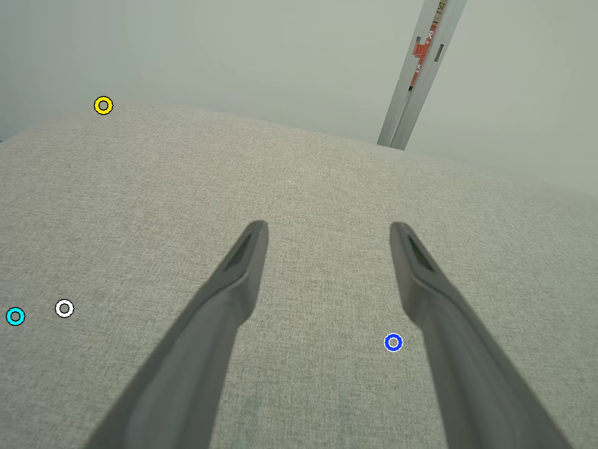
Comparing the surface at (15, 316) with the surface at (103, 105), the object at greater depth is the surface at (103, 105).
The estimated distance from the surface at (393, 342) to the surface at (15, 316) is 9 inches.
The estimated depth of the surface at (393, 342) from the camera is 8 inches.
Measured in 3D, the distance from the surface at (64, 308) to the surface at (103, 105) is 14 inches.
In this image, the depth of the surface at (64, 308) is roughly 7 inches.
